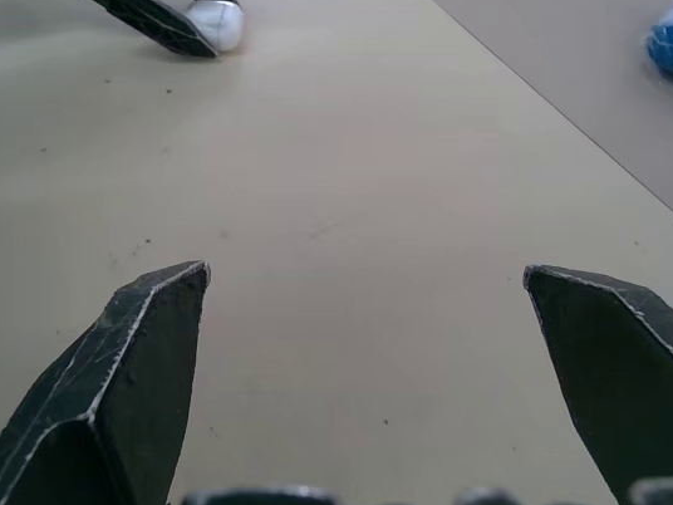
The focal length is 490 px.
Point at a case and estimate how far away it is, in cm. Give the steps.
Pixel: (221, 20)
Edges: (203, 0), (238, 42)
Span in pixels = sqrt((238 - 203)^2 + (42 - 0)^2) = 55 px
Real span ≈ 4.3 cm
Distance from the camera = focal length * real span / span in pixels = 490 * 4.3 / 55 = 38.3 cm
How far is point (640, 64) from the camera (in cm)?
42.5
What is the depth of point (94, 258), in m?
0.233
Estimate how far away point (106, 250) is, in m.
0.236
